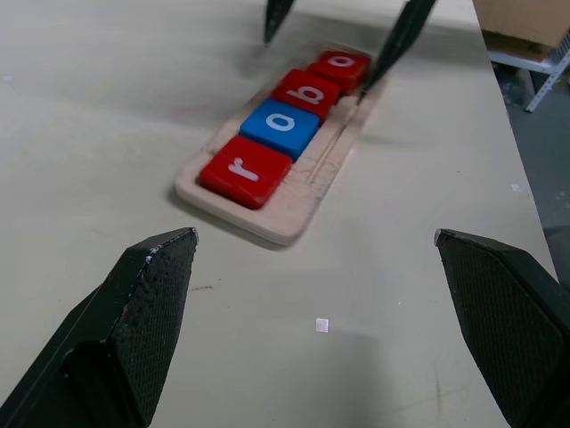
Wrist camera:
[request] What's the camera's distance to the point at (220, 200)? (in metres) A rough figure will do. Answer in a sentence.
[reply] Relative to the camera, the point at (220, 200) sits at a depth of 0.15 metres.
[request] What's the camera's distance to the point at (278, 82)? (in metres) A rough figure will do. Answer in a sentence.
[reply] Relative to the camera, the point at (278, 82) sits at a depth of 0.22 metres.
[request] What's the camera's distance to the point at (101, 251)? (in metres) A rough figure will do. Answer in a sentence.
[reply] Relative to the camera, the point at (101, 251) sits at a depth of 0.14 metres.
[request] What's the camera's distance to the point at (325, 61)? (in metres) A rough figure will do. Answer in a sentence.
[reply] Relative to the camera, the point at (325, 61) sits at a depth of 0.22 metres.
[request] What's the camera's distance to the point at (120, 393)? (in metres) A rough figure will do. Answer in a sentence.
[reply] Relative to the camera, the point at (120, 393) sits at a depth of 0.06 metres.
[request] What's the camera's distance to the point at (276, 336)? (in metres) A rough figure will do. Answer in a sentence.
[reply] Relative to the camera, the point at (276, 336) sits at a depth of 0.12 metres.
